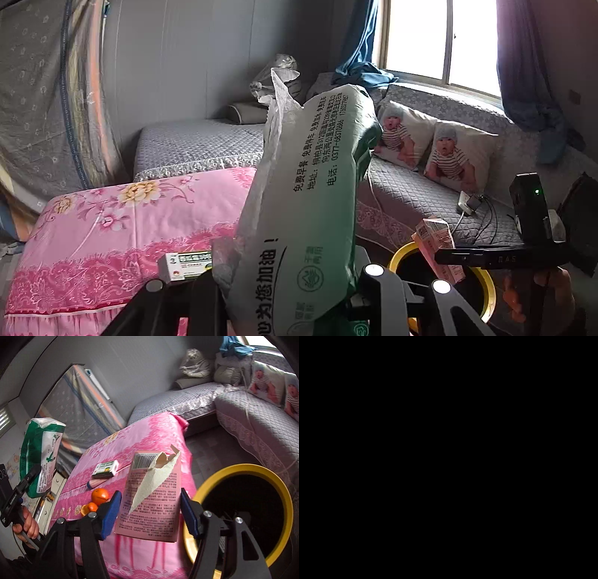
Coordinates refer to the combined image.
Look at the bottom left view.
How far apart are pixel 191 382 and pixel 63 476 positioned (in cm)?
314.3

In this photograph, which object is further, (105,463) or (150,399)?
(150,399)

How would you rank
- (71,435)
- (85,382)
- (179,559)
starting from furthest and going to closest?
(71,435) → (85,382) → (179,559)

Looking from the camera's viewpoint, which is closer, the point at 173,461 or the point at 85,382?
the point at 173,461

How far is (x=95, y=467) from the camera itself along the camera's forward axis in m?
0.525

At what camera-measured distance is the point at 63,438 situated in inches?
60.44

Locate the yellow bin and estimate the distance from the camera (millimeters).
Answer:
(243,470), 208 millimeters

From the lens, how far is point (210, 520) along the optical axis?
0.064 meters

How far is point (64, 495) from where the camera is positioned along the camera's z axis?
1.650 ft

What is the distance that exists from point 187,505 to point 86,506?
31.8 centimetres

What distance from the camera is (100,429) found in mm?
1497

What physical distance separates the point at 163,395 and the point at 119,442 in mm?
1300

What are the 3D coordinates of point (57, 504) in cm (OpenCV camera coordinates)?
(-55.8, 24.7, 49.2)

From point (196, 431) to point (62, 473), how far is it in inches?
108.15

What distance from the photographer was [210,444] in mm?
1001

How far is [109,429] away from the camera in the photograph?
150.8cm

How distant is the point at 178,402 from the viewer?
0.969m

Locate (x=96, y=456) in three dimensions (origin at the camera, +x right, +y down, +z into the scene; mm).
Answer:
(-307, -38, 613)
